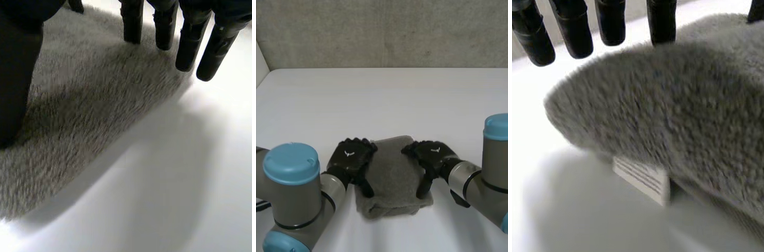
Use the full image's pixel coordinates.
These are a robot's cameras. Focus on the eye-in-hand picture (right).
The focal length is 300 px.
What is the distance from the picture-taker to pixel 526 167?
0.376 meters

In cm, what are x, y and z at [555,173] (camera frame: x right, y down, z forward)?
(-9.5, 5.5, 36.0)

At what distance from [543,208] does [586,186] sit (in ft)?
0.161

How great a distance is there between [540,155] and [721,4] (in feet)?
2.007

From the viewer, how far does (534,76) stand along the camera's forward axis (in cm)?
57.2

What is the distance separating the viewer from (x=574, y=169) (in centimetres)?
36.0

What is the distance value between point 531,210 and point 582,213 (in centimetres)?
5.6

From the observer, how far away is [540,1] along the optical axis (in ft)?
2.181

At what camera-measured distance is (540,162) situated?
380 millimetres

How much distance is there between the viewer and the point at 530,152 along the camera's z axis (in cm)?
39.9

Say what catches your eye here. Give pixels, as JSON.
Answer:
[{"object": "white label", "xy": [643, 179]}, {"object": "towel", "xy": [731, 125]}]

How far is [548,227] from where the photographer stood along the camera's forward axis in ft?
0.979

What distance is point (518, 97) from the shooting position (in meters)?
0.523

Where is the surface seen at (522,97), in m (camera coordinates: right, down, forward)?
(-0.188, -0.047, 0.520)
